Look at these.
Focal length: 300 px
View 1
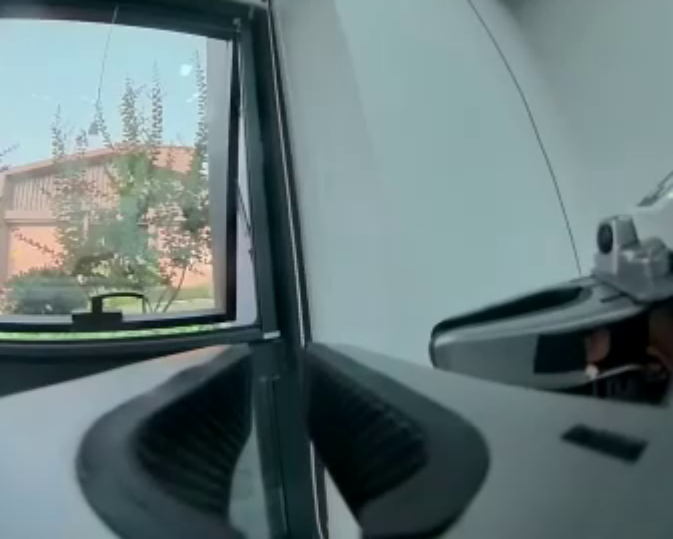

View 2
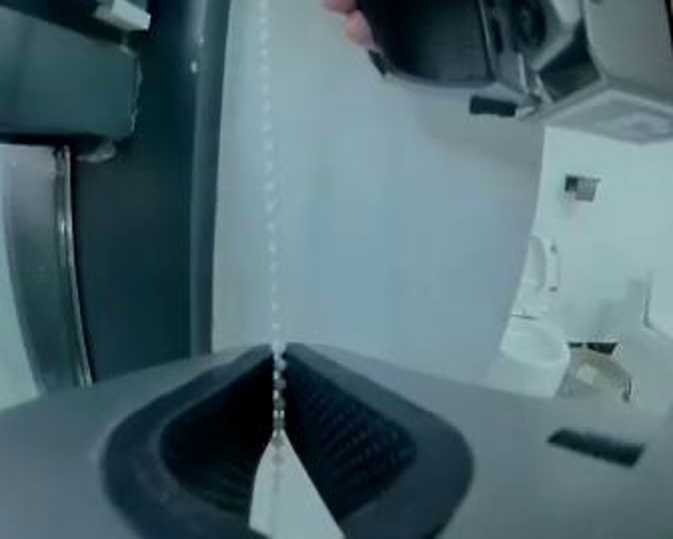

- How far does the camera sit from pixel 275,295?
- Roughly 238mm
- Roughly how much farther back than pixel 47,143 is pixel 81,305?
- Roughly 75mm
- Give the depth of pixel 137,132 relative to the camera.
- Roughly 168mm
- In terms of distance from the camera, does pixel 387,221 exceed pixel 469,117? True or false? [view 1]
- False
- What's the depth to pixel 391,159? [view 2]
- Roughly 193mm
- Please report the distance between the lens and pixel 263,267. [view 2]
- Roughly 231mm
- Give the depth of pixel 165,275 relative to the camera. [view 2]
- Roughly 205mm
